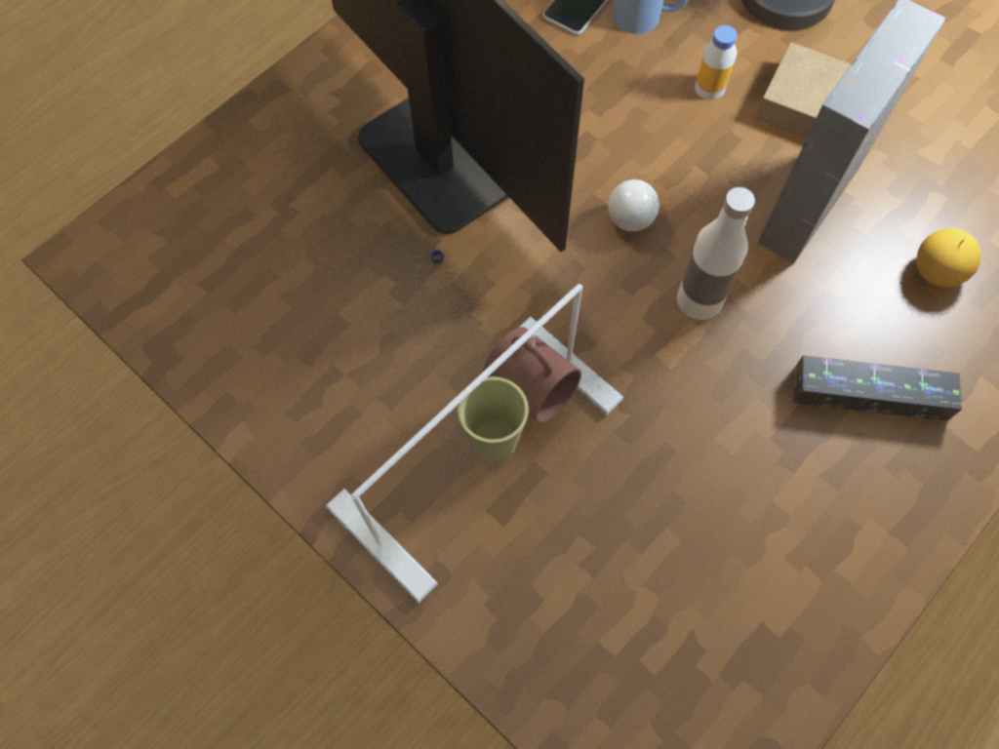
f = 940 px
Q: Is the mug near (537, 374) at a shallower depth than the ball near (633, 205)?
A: Yes
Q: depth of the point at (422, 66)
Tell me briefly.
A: Roughly 110.4 centimetres.
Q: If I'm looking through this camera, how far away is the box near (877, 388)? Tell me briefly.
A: Approximately 113.0 centimetres.
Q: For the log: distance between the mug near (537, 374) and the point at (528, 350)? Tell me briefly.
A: I get 3.6 centimetres.
